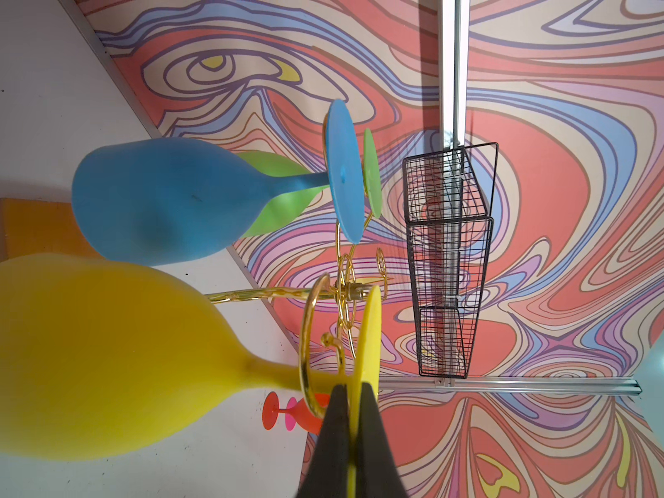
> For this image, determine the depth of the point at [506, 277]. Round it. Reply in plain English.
About 61 centimetres from the camera.
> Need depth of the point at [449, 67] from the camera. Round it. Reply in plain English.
Somewhere near 34 centimetres.
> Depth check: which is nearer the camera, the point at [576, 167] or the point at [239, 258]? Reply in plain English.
The closer one is the point at [576, 167].
